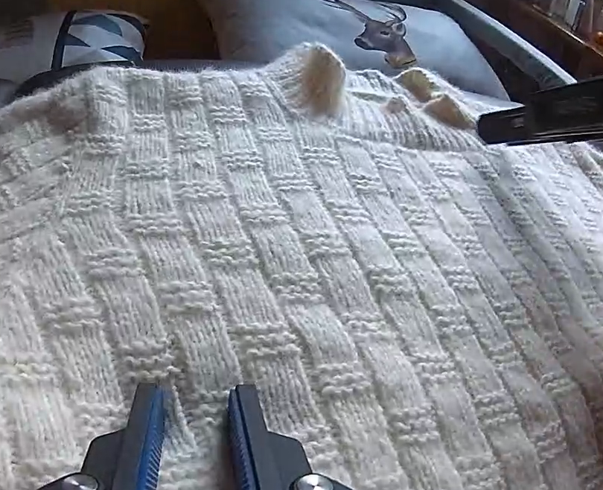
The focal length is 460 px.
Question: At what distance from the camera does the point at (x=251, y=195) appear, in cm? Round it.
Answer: 19 cm

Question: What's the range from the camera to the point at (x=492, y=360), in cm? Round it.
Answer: 17 cm

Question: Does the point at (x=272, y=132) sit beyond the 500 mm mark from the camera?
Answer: no

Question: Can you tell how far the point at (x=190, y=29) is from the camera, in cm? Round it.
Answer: 75 cm

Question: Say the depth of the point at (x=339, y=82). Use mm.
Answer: 263 mm

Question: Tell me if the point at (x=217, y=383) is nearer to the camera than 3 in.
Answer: no

